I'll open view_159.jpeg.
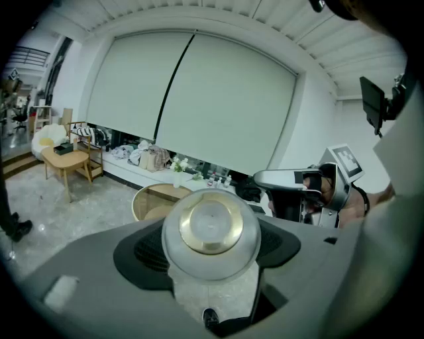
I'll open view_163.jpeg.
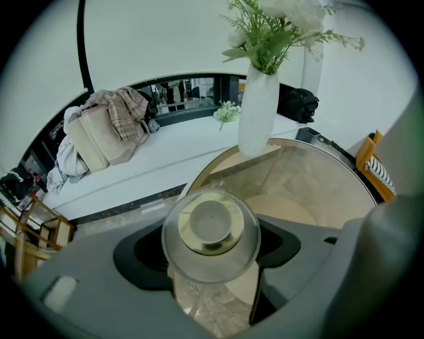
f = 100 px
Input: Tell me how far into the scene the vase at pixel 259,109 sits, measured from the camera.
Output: About 157 mm.
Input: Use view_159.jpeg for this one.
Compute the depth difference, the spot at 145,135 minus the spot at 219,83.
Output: Something like 165 mm.
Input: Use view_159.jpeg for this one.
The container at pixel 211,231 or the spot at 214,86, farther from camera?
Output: The spot at 214,86 lies farther out.
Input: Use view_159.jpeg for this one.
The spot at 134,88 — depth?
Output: Estimated at 1032 mm.
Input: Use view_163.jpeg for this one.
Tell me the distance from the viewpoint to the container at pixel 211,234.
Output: Somewhere near 65 mm.
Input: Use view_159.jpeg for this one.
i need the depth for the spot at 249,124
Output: The depth is 1284 mm.
